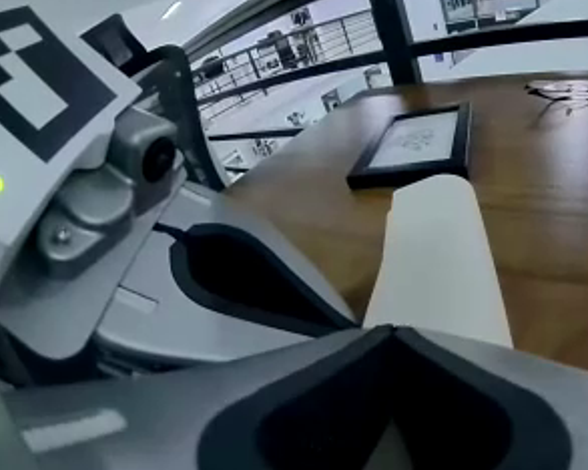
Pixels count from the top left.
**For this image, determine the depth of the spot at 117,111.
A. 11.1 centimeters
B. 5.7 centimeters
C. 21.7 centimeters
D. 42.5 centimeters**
A.

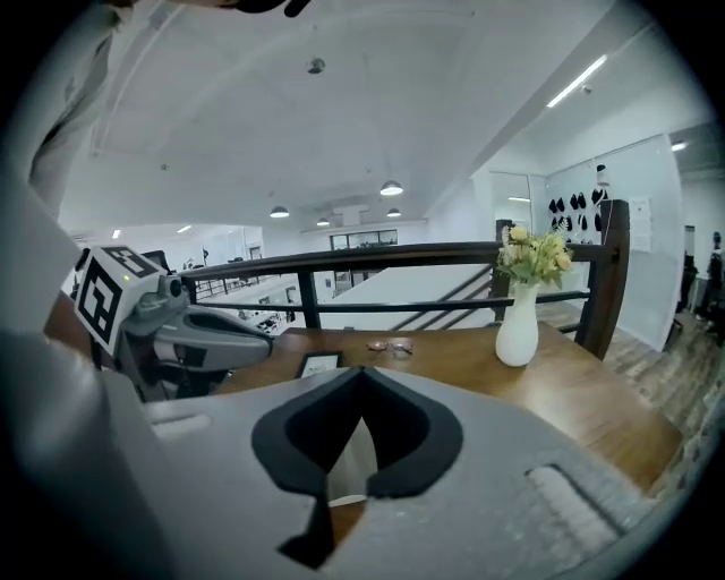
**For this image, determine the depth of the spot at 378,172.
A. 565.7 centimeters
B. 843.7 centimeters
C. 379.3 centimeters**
C.

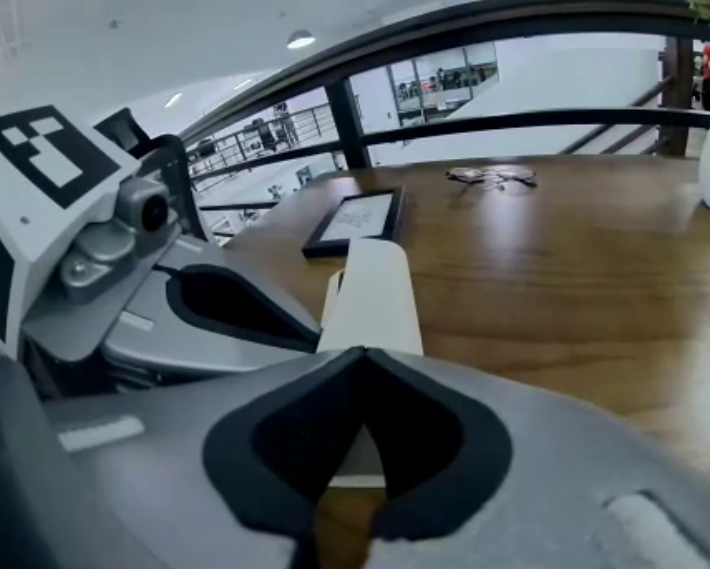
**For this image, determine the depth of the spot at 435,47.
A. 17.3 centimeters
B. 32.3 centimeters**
B.

